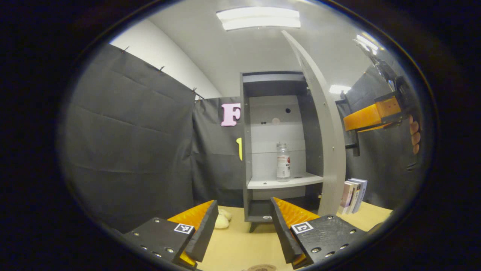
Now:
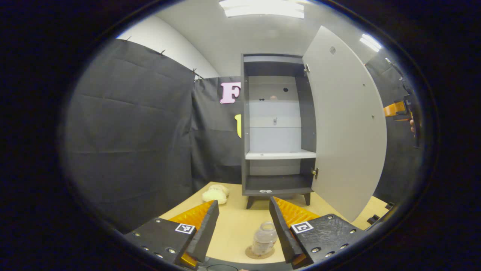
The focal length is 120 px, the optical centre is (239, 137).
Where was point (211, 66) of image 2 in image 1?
[212, 86]
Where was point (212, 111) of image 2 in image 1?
[213, 134]
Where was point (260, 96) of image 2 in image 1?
[262, 119]
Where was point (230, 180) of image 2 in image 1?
[232, 204]
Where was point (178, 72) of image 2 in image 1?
[178, 92]
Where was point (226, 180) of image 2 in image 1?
[228, 204]
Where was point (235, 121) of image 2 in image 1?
[237, 144]
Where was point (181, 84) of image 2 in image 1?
[181, 105]
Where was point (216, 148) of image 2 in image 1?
[217, 172]
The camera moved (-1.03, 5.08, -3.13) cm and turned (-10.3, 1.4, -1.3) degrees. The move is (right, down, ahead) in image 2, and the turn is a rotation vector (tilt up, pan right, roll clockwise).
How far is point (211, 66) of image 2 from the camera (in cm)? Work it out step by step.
In image 1: (212, 86)
Lens distortion: too large to triangulate
Estimated depth ≈ 250.4 cm
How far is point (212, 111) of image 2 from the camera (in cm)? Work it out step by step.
In image 1: (213, 134)
Lens distortion: small
Without the rotation = (213, 134) rotated by (10.3, -1.4, 1.3) degrees = (210, 111)
Shift in x = 210 − 212 = -2 px, too small to triangulate
Estimated depth ≈ 130.6 cm
